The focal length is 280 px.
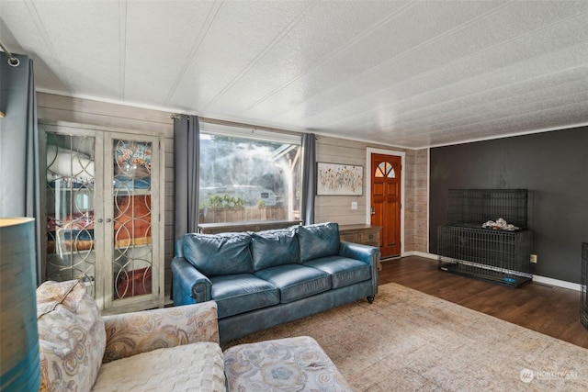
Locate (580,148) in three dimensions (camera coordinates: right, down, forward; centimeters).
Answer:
(399, -67, 389)

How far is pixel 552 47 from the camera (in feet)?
6.04

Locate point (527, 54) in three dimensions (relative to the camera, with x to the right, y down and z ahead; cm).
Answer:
(162, -98, 194)

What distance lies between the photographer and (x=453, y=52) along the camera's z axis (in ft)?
6.33

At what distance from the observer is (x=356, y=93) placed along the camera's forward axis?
2.73m

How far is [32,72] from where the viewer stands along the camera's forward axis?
2.08 m

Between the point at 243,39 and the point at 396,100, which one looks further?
the point at 396,100

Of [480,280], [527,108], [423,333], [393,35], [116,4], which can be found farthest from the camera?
[480,280]

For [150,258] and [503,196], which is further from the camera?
[503,196]

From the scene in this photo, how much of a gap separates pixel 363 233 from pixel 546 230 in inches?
106

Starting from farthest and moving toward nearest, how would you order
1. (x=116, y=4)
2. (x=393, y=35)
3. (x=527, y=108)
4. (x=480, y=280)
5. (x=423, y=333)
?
(x=480, y=280), (x=527, y=108), (x=423, y=333), (x=393, y=35), (x=116, y=4)

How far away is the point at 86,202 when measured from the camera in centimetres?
269

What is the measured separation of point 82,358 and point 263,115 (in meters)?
3.04

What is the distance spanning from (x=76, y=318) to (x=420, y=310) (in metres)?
3.16

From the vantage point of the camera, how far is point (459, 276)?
4.49 meters

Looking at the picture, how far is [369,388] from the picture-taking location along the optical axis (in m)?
1.93

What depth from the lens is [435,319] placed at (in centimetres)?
294

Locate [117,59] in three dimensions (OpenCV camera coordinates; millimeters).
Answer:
(-1315, -1018, 2074)

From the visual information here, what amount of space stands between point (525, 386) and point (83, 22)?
3.71 metres

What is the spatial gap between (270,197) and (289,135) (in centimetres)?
103

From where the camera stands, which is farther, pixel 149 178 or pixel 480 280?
pixel 480 280

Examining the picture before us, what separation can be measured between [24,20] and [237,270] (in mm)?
2421

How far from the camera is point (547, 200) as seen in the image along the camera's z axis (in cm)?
421
